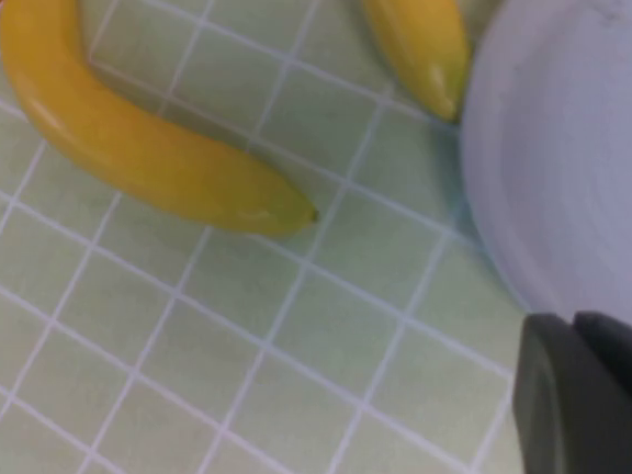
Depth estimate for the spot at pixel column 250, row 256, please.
~0.306 meters

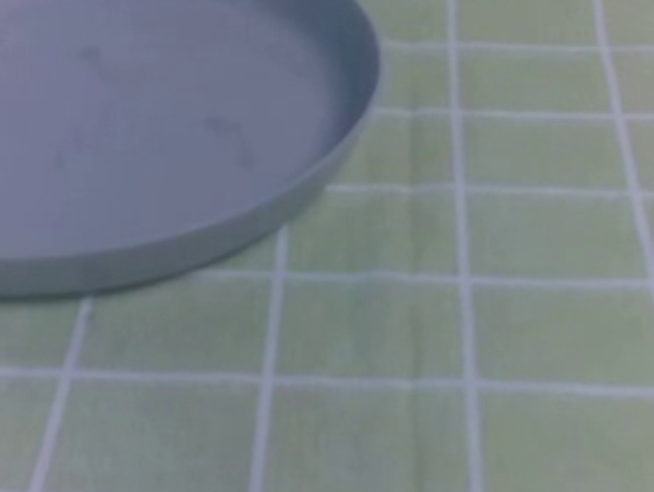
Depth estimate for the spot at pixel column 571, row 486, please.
~0.315 meters

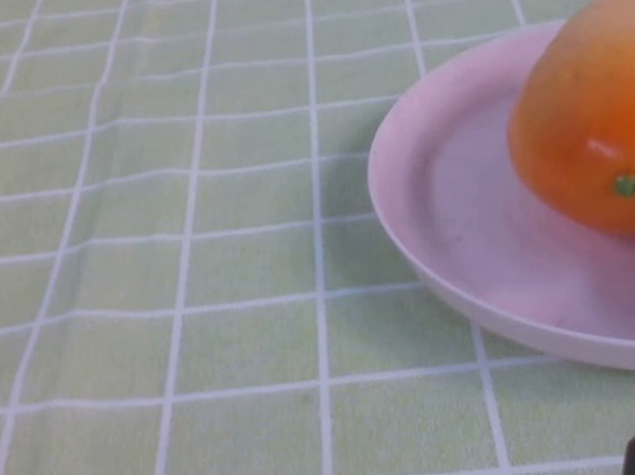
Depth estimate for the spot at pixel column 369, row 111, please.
~0.410 meters

